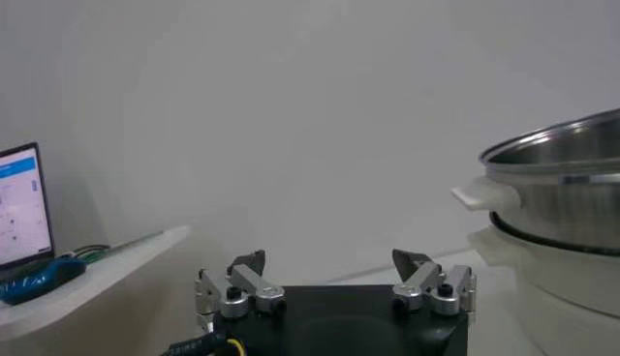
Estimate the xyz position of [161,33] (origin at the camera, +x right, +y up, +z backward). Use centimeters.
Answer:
(-30.7, 29.8, -63.8)

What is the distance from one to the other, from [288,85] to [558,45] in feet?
1.629

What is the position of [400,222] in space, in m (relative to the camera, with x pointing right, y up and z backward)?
(0.178, -0.085, -0.646)

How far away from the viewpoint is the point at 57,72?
0.674 meters

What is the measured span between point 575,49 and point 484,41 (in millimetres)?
156

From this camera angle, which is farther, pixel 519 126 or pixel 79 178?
pixel 79 178

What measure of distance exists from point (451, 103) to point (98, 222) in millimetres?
791

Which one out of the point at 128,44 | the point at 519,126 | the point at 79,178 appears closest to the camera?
the point at 519,126

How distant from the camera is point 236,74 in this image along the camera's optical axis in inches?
24.96

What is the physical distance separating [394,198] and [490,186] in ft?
1.048

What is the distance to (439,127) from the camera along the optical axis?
61.1 centimetres

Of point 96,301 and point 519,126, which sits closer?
point 519,126

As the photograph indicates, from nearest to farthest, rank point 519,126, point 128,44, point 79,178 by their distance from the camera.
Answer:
point 519,126
point 128,44
point 79,178

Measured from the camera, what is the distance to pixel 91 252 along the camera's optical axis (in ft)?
1.973

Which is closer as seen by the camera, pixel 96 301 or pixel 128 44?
pixel 128 44

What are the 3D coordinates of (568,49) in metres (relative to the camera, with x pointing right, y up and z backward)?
(0.457, 0.235, -0.564)

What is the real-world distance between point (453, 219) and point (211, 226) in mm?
502

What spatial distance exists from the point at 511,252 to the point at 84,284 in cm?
46.6

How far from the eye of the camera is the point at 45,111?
2.259 feet

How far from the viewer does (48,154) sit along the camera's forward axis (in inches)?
27.55

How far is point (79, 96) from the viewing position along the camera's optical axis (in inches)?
26.55

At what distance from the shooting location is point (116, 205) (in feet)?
2.288

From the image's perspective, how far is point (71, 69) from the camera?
0.669 meters
